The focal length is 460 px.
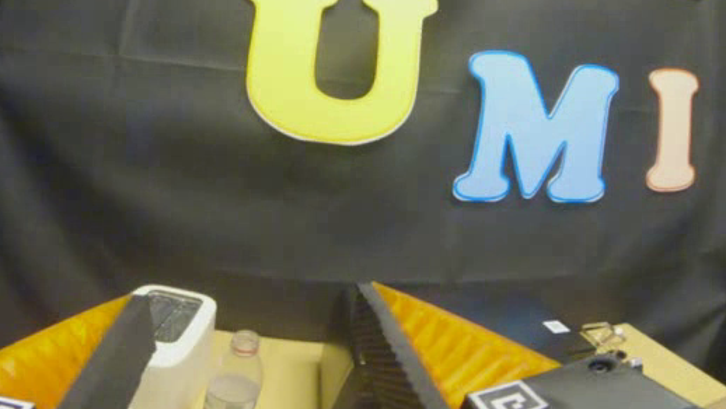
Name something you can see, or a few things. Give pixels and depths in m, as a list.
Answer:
- small bottle (229, 405): 0.463 m
- white appliance (170, 353): 0.474 m

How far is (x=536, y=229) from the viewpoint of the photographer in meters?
0.880

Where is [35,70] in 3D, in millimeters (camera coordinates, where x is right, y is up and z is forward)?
(-569, 244, 597)

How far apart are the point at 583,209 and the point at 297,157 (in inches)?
24.39

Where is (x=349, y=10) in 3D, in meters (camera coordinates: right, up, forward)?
(-0.011, 0.393, 0.742)

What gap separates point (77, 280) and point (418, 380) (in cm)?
83.2

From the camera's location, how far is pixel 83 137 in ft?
2.160

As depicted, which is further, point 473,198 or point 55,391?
point 473,198

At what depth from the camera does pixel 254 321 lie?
82.9 centimetres

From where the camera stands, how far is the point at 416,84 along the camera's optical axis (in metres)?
0.781

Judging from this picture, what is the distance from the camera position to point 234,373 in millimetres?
463

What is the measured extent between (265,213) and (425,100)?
1.194ft

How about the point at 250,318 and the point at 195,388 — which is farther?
the point at 250,318

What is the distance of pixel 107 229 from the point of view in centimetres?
72.0

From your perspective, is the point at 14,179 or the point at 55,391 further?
the point at 14,179

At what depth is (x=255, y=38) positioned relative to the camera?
703 mm

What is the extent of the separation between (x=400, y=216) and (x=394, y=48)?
341 millimetres

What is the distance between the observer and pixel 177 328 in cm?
53.6
